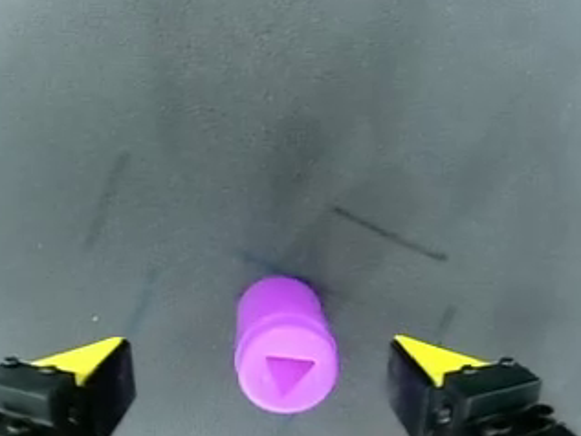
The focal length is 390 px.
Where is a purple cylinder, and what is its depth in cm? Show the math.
Pixel: (285, 348)
Endpoints: (237, 345), (334, 345)
Apparent size = 334 - 237 = 97 px
Real size ≈ 2.8 cm
Distance from the camera = focal length * real size / apparent size = 390 * 2.8 / 97 = 11.3 cm
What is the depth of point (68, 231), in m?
0.157
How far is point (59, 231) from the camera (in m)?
0.157
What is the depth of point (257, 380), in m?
0.106
